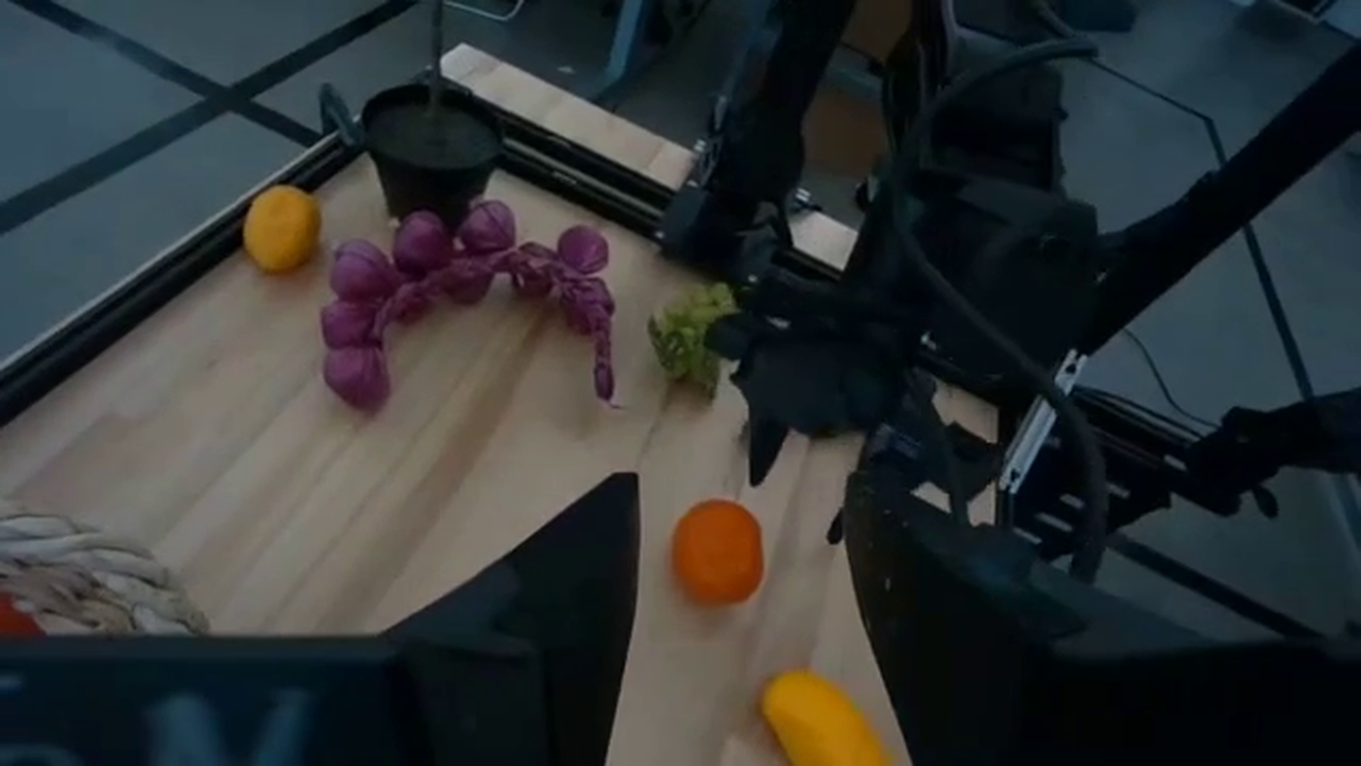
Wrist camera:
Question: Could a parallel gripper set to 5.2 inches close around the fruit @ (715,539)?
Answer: yes

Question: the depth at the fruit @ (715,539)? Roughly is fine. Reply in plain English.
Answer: Measured from the camera, the fruit @ (715,539) is 19 inches away.

